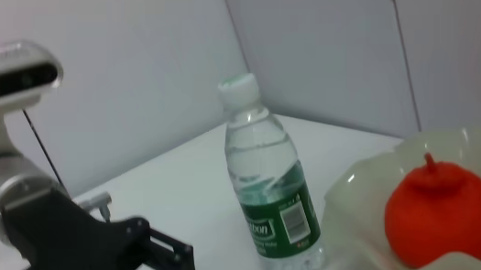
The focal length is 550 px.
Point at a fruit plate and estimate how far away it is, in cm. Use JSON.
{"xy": [353, 223], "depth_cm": 47.1}
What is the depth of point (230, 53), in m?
0.948
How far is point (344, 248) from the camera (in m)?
0.504
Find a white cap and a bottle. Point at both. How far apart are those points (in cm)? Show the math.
White cap: at (238, 92), depth: about 42.8 cm
Bottle: at (265, 170), depth: about 44.2 cm
Difference across the image: about 6.4 cm
Depth difference = 44.2 - 42.8 = 1.4 cm
Total distance = sqrt(difference across the image^2 + depth difference^2) = sqrt(6.4^2 + 1.4^2) = 6.6 cm
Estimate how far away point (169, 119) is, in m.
0.934
